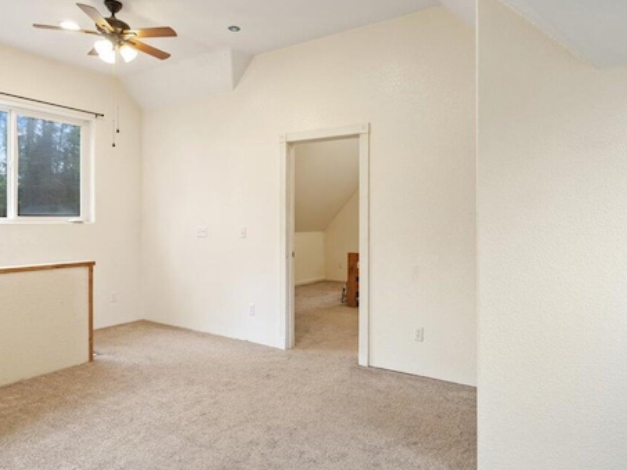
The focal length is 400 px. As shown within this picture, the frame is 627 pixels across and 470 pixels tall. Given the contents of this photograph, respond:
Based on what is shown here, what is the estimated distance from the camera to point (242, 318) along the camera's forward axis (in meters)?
4.35

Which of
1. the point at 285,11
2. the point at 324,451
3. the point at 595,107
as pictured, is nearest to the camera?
the point at 595,107

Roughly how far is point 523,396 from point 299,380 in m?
1.81

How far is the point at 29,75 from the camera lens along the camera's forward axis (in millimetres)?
4240

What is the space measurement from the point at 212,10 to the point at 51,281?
2.56 m

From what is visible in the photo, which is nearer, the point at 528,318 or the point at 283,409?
the point at 528,318

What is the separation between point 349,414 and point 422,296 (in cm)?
114

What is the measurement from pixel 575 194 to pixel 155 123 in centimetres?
479

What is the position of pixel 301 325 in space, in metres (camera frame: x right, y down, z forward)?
(-0.14, 1.08, 4.84)

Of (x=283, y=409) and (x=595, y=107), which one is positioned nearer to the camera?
(x=595, y=107)

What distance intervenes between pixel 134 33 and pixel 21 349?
8.41 ft

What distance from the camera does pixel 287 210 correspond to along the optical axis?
3.98 metres

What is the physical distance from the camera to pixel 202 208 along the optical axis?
4.67 meters

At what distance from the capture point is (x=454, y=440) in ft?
7.42

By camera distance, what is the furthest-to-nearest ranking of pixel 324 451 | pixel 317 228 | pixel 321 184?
pixel 317 228
pixel 321 184
pixel 324 451

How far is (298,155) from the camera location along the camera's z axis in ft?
19.2

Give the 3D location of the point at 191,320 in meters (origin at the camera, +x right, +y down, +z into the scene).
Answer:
(-1.41, 0.99, 4.79)

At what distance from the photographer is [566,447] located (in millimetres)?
1665

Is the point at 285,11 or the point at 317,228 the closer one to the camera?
the point at 285,11

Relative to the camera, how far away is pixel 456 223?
310 centimetres

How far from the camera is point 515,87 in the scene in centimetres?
176

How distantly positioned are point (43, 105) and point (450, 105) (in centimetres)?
410

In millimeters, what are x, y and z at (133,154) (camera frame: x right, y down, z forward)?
(-2253, -1021, 5181)
